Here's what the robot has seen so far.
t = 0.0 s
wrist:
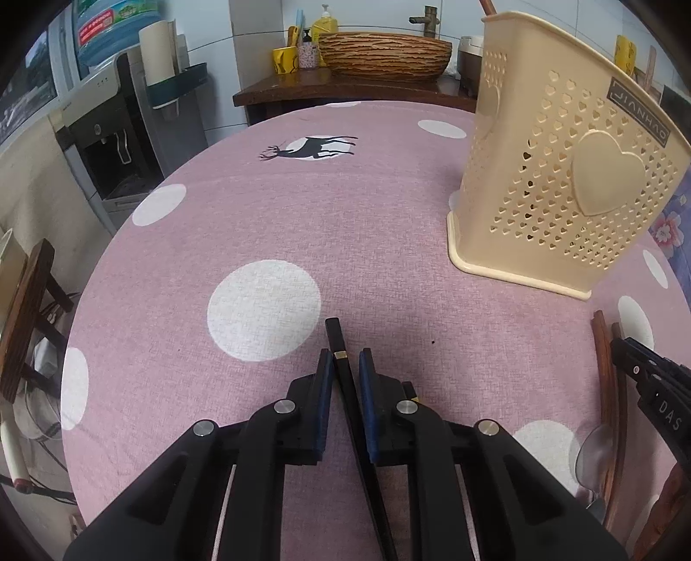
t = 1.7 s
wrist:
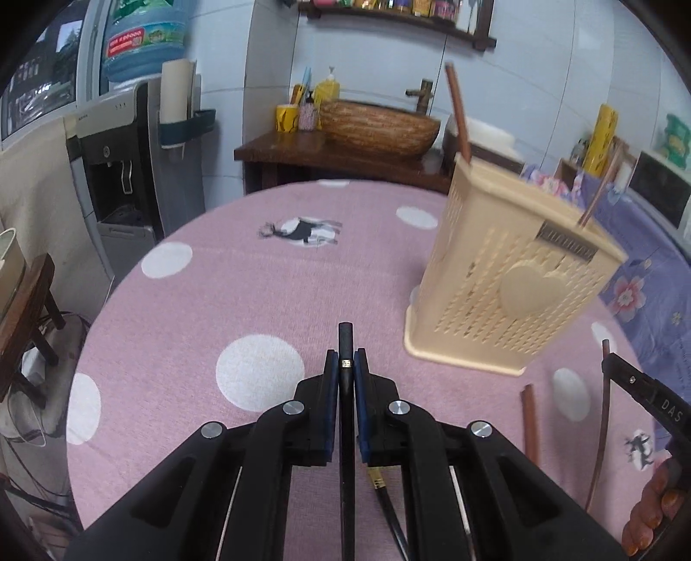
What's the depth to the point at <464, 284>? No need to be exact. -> 6 inches
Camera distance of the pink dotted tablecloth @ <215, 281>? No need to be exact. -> 10 inches
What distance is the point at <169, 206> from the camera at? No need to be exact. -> 25 inches
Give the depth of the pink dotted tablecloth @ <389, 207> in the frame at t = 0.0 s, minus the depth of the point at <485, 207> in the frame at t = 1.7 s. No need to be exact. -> 3 inches
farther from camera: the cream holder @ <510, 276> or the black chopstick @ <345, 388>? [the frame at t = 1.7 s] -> the cream holder
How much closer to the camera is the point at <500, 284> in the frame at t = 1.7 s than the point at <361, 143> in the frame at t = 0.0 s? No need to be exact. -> 5 inches
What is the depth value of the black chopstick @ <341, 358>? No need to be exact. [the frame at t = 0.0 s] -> 5 inches
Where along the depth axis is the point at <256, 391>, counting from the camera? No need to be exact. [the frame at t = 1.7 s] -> 7 inches
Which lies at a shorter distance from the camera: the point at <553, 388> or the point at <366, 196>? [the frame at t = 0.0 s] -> the point at <553, 388>
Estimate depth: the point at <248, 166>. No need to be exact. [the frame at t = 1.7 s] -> 29 inches
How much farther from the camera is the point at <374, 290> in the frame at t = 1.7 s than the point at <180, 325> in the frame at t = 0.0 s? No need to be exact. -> 5 inches
